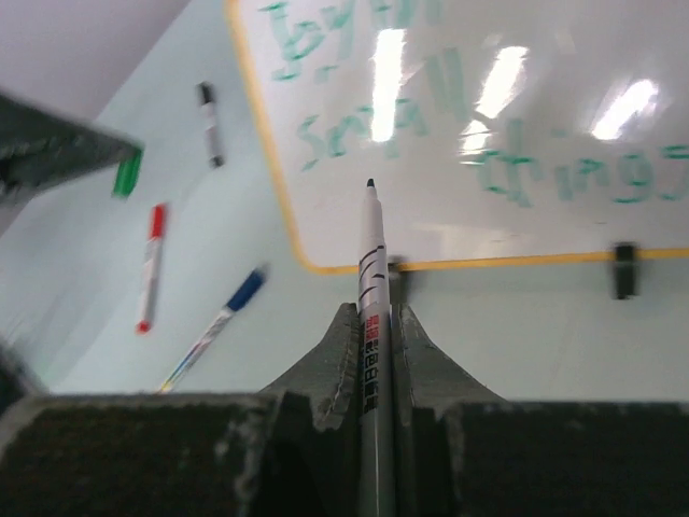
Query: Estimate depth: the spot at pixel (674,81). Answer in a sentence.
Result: From where the picture was taken, the spot at pixel (674,81) is about 22.3 centimeters away.
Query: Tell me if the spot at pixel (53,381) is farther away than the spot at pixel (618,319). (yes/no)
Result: yes
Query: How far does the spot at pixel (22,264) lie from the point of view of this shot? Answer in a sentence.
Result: The camera is separated from the spot at pixel (22,264) by 58.6 centimeters.
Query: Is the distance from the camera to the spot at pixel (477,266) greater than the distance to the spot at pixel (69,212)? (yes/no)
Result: no
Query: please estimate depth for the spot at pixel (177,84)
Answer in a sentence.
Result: From where the picture was taken, the spot at pixel (177,84) is about 61.8 centimeters away.
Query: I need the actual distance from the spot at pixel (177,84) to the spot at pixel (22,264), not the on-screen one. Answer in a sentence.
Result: In the real scene, the spot at pixel (177,84) and the spot at pixel (22,264) are separated by 29.1 centimeters, point to point.
